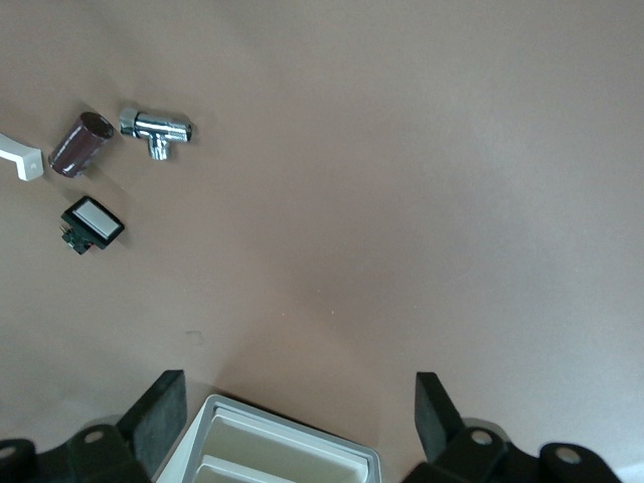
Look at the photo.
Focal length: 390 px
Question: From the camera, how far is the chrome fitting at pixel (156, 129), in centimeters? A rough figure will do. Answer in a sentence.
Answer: The z-distance from the camera to the chrome fitting at pixel (156, 129) is 34 centimeters.

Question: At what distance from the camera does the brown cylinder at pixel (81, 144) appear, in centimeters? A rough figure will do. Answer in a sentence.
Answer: Relative to the camera, the brown cylinder at pixel (81, 144) sits at a depth of 35 centimeters.

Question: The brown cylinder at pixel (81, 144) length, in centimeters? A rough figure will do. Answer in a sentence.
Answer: The actual length of the brown cylinder at pixel (81, 144) is close to 7 centimeters.

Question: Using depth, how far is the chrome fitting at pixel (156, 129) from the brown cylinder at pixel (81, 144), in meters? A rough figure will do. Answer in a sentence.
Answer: A straight line from the chrome fitting at pixel (156, 129) to the brown cylinder at pixel (81, 144) would be 0.07 meters long.

